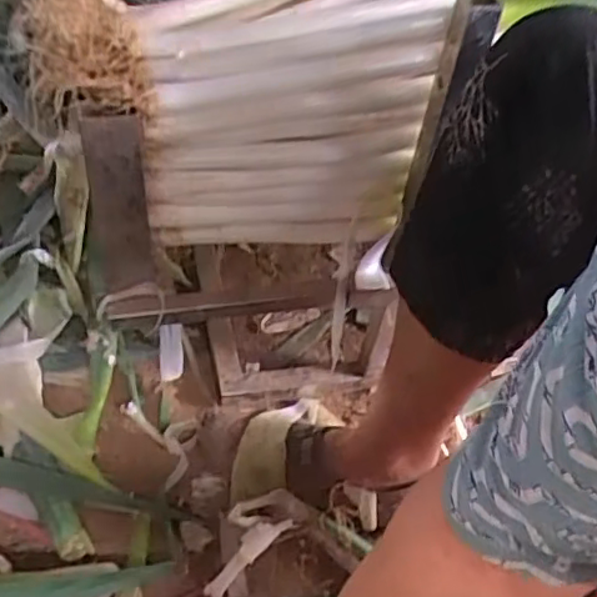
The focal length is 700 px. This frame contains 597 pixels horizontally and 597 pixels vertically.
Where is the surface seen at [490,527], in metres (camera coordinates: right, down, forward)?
(0.085, 0.102, 0.306)

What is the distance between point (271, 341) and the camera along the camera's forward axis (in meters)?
0.816

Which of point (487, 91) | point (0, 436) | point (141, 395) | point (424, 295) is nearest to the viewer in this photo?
point (487, 91)

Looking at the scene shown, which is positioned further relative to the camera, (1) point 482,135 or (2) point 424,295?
(2) point 424,295

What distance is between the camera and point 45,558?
606 millimetres

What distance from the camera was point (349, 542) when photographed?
63.2cm

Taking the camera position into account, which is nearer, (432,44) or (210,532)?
(432,44)

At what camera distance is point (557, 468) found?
10.38 inches

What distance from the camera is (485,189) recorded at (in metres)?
0.438

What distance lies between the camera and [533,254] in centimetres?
43.5

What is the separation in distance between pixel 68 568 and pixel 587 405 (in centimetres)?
48.4

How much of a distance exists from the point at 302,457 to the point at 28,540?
10.15 inches

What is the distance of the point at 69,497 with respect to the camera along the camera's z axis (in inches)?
25.44

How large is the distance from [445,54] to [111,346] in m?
0.445

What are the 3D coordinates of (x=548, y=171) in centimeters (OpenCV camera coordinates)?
(14.7, -7.4, 41.0)

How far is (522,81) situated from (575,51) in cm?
3.2

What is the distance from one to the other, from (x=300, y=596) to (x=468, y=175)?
395 mm

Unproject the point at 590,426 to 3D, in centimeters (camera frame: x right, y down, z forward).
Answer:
(10.5, 4.6, 24.9)

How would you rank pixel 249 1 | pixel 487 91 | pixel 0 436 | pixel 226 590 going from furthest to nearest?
pixel 0 436 > pixel 226 590 > pixel 249 1 > pixel 487 91

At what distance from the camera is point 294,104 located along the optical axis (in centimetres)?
53.5

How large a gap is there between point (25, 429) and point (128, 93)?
34.6 centimetres

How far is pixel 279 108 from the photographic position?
0.534 metres

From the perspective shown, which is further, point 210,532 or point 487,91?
point 210,532
